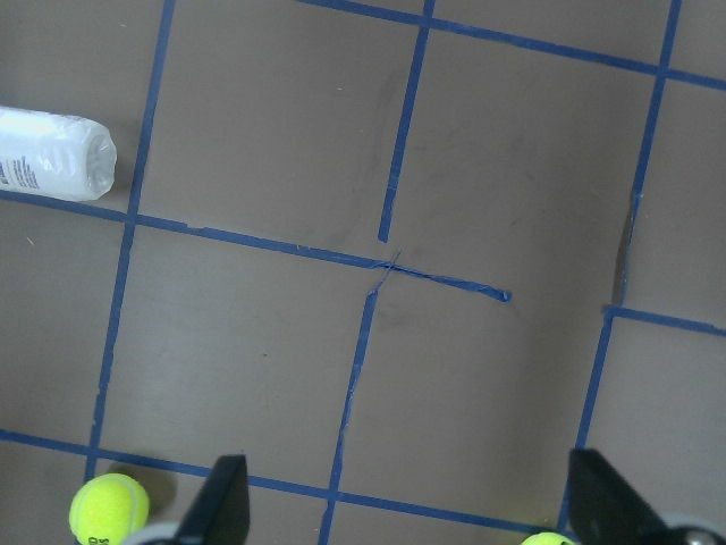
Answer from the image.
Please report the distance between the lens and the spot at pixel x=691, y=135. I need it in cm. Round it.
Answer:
52 centimeters or so.
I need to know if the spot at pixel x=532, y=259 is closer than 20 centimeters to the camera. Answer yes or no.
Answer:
no
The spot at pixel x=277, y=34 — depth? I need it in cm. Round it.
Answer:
Maybe 51 centimeters.
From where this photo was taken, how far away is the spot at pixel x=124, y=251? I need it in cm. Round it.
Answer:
Close to 52 centimeters.
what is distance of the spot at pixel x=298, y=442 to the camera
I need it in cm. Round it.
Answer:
It's about 54 centimeters away.
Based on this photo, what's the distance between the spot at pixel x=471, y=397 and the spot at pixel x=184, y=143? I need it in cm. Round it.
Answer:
Approximately 38 centimeters.
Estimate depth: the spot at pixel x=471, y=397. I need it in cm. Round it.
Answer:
The depth is 53 centimeters.
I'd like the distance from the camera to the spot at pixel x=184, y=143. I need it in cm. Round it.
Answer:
Roughly 51 centimeters.
